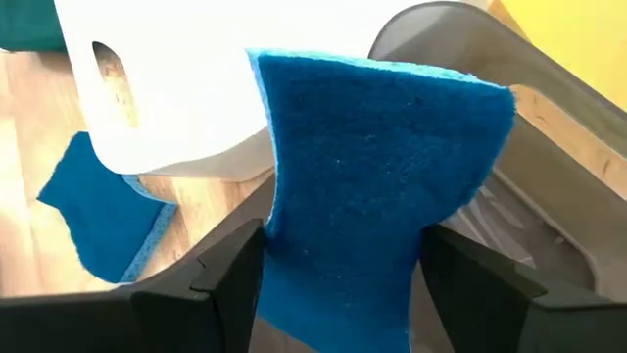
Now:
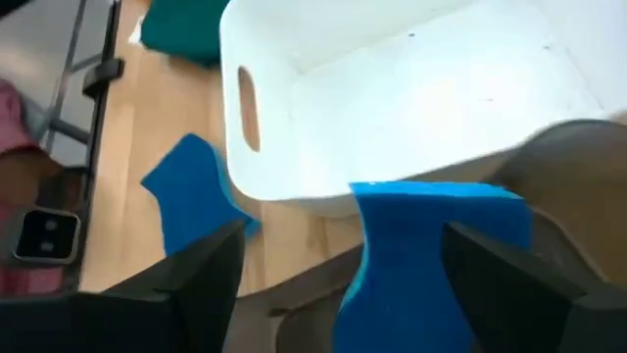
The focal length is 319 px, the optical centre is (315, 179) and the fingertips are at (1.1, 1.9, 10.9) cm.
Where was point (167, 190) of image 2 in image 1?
[69, 200]
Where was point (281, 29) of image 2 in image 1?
out of view
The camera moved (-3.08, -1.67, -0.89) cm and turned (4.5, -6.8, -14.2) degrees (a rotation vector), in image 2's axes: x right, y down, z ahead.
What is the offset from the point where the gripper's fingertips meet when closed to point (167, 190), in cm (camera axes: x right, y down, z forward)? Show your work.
In image 1: (69, 200)
Lens distortion: small
With the camera's turn undone = (69, 200) rotated by (-4.5, 6.8, 14.2) degrees = (123, 170)
Parallax in x = 123 - 167 = -44 px
Pixels from centre = 123 - 315 = -192 px
Depth = (focal length · move right - pixels from centre · move ahead) / parallax = (319 · (-3.08) - (-192) · (-0.89)) / (-44) = (-982.52 - 170.88) / (-44) = -1153.4 / (-44) = 26.2 cm
Right of the camera = (x - centre x) · depth / focal length = (167 - 315) · 26.2 / 319 = -12.2 cm
Down from the camera = (y - centre y) · depth / focal length = (190 - 179) · 26.2 / 319 = 0.9 cm
From the fingertips = (right, down, depth) - fingertips = (-12.2, 0.9, 26.2) - (1.1, 1.9, 10.9) = (-13.3, -1.0, 15.3) cm
Between the fingers? no
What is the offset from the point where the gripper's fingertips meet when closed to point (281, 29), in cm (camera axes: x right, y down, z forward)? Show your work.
In image 1: out of view, so can't triangulate
Depth by eye ≈ 23.0 cm
Right of the camera = (x - centre x) · depth / focal length = (281 - 315) · 23.0 / 319 = -2.5 cm
Down from the camera = (y - centre y) · depth / focal length = (29 - 179) · 23.0 / 319 = -10.8 cm
From the fingertips = (right, down, depth) - fingertips = (-2.5, -10.8, 23.0) - (1.1, 1.9, 10.9) = (-3.6, -12.7, 12.1) cm
Between the fingers? no
